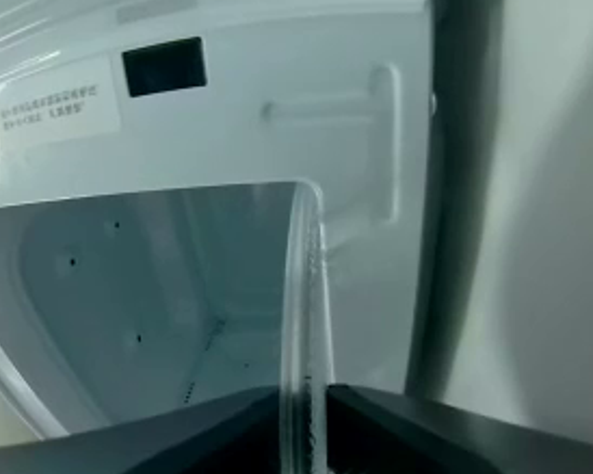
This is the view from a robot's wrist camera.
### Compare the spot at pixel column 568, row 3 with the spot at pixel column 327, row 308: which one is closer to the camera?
spot at pixel column 568, row 3

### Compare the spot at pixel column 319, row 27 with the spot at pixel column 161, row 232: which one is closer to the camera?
spot at pixel column 319, row 27

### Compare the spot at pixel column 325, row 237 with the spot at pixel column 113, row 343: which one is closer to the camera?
spot at pixel column 325, row 237

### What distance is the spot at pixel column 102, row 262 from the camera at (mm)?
261

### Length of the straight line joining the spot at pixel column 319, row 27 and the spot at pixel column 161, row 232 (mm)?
329

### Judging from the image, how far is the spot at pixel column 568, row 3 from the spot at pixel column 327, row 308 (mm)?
98

